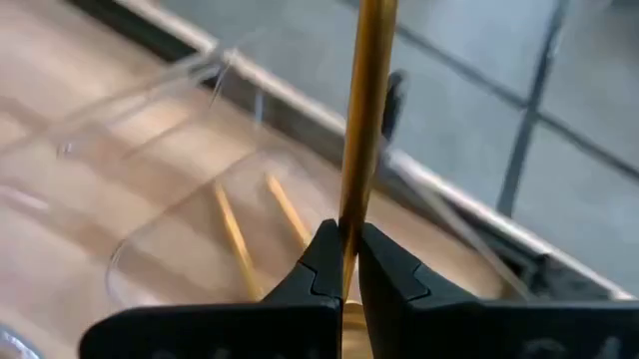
The spot at (338, 250) lies at roughly 8.2 centimeters from the camera.
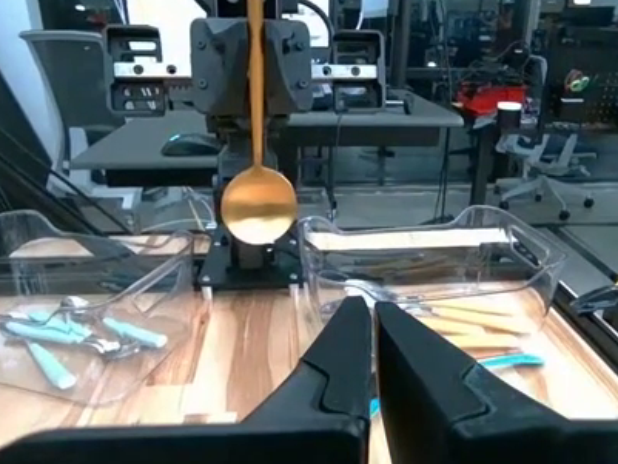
The spot at (480, 131) lies at roughly 249.9 centimeters from the camera.
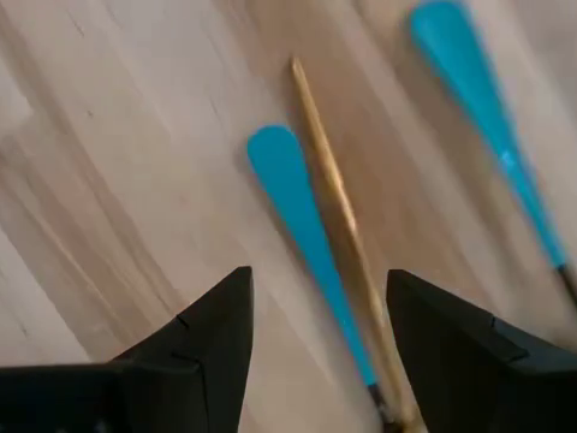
The spot at (5, 292) lies at roughly 18.1 centimeters from the camera.
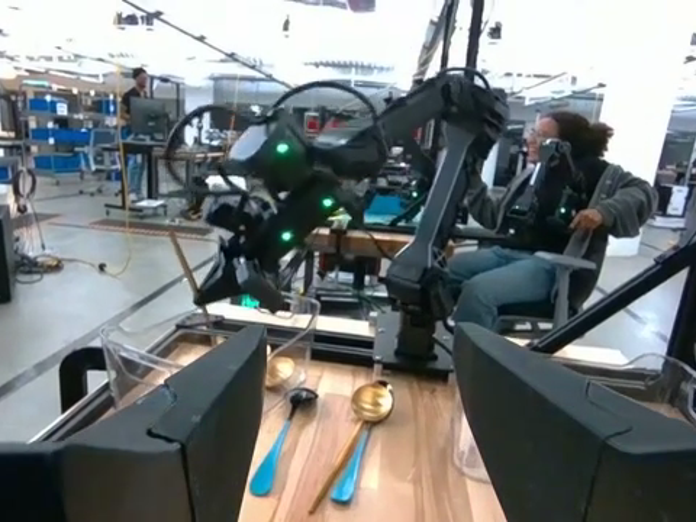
The spot at (99, 293) lies at roughly 327.5 centimeters from the camera.
